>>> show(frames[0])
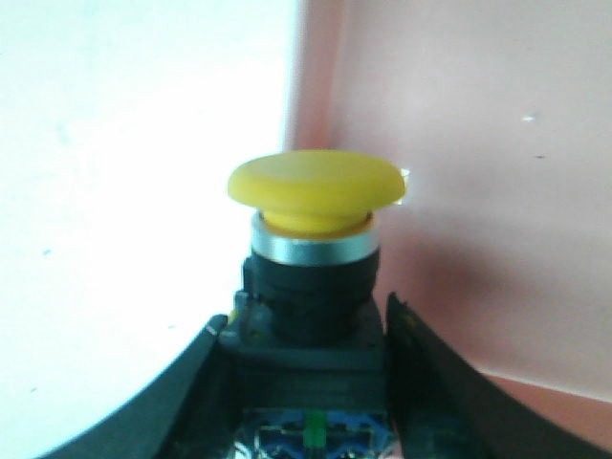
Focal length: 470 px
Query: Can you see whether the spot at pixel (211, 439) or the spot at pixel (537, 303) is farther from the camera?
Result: spot at pixel (537, 303)
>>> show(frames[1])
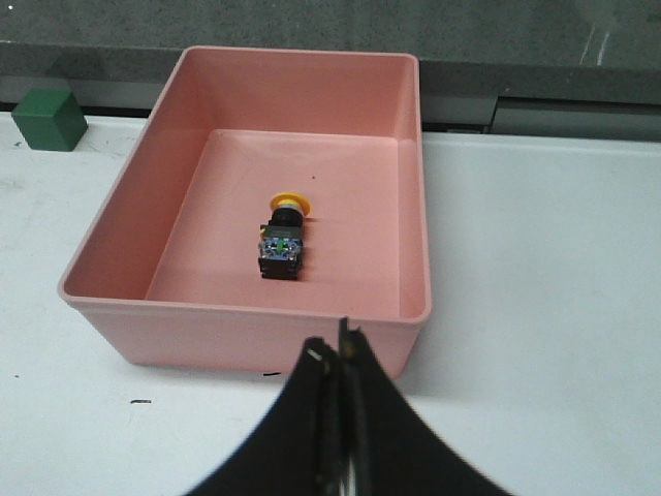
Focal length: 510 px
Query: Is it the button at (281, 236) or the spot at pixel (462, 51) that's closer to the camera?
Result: button at (281, 236)
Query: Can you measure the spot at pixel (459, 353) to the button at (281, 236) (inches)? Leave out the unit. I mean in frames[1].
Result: 7.0
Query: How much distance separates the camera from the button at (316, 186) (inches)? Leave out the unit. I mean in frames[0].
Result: 3.4
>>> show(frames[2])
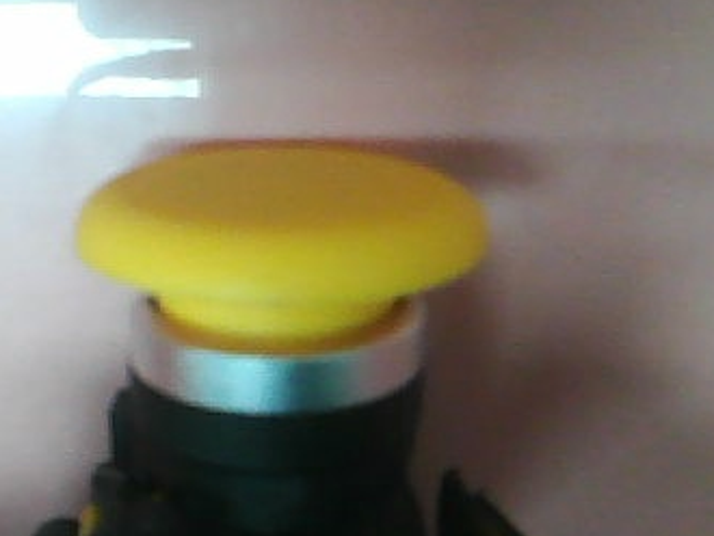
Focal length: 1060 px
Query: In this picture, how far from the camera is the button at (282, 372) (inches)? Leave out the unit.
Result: 3.6
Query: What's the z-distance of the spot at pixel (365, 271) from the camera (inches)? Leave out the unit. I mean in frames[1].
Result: 18.1
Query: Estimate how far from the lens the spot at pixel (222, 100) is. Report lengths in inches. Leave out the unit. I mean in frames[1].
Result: 22.1
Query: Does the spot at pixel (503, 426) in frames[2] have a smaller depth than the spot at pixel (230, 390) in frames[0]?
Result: no
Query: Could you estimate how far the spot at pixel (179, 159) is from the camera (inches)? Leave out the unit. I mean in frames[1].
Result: 19.8
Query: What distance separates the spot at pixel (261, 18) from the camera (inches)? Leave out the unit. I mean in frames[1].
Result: 23.0
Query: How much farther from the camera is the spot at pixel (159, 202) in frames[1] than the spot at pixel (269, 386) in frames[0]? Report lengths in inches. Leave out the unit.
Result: 14.3
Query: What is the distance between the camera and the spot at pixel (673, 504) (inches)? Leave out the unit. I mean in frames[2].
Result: 5.4
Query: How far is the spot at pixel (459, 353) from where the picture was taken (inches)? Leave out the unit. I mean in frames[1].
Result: 16.1
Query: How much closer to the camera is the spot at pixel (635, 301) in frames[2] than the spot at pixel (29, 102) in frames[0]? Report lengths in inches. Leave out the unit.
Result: 6.2
